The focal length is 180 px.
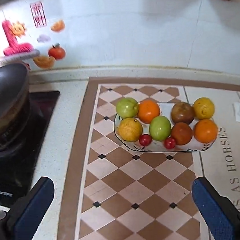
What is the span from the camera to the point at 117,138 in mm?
423

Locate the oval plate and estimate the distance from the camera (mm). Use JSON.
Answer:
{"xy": [178, 149], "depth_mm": 406}

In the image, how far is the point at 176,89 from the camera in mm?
564

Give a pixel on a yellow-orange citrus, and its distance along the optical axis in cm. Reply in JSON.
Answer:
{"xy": [129, 129], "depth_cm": 40.1}

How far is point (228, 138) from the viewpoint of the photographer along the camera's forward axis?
43.7 cm

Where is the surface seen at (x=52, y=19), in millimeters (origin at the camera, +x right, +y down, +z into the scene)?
(-203, -304, 437)

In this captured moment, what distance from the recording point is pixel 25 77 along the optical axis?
0.389m

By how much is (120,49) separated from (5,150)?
1.526ft

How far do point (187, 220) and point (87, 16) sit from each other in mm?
582

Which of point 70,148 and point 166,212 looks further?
point 70,148

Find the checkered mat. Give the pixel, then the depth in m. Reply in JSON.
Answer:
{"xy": [138, 205], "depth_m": 0.345}

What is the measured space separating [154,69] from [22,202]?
22.30 inches

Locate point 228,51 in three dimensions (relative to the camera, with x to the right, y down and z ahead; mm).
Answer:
(370, -239, 487)

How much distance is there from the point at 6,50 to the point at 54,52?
0.641 ft

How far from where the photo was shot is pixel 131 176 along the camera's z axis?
1.274ft

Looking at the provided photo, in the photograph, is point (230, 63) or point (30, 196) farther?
point (230, 63)

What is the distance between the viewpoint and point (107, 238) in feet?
0.986

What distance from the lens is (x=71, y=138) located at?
45.9 cm

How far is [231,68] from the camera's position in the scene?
1.774 ft

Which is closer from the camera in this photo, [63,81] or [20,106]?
[20,106]

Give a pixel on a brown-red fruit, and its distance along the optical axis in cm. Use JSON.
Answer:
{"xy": [181, 133], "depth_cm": 38.9}
